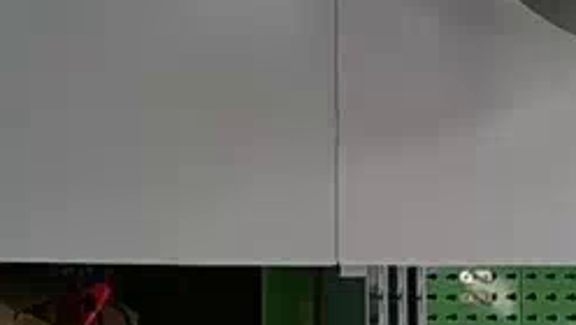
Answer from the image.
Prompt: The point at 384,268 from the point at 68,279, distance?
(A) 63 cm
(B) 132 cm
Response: A

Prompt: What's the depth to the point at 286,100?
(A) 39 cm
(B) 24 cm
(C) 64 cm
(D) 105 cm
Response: A

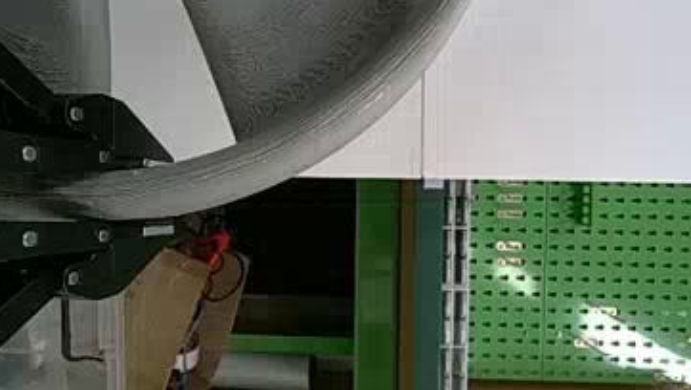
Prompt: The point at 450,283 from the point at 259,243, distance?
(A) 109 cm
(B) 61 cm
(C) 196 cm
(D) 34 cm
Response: B

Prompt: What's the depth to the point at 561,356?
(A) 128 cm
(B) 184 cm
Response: A

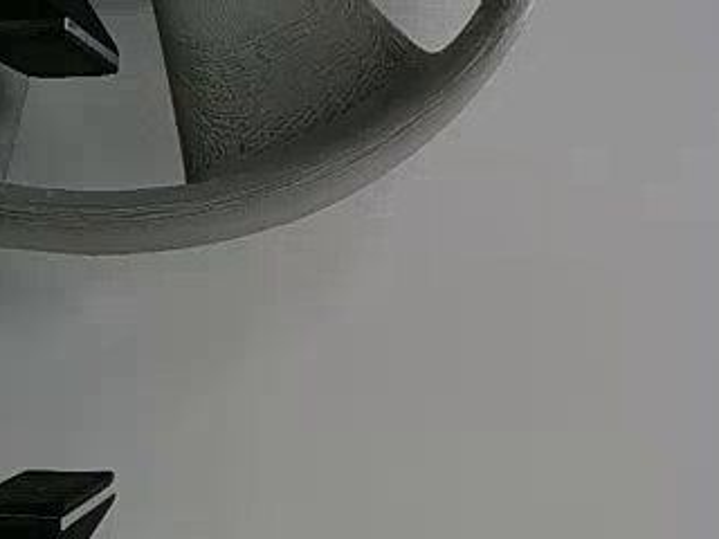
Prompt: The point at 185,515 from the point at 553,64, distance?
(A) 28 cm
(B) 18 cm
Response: A

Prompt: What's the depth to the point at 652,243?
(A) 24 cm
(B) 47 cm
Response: A

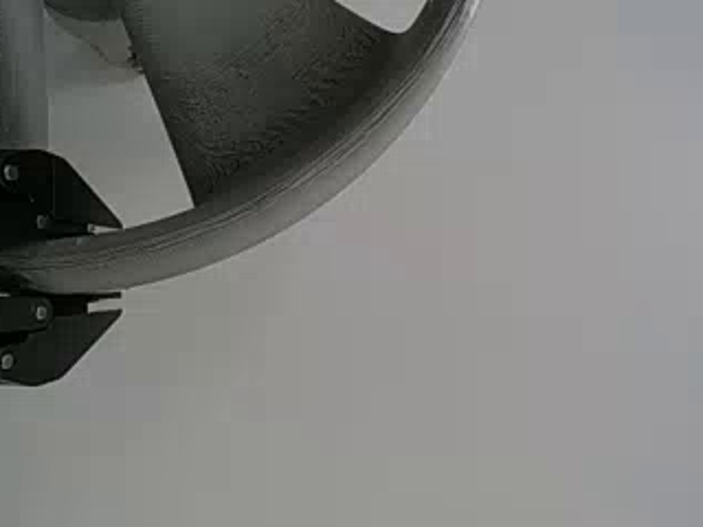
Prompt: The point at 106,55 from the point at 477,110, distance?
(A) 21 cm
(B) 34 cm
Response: A

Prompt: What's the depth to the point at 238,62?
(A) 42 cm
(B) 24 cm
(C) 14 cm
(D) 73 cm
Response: C

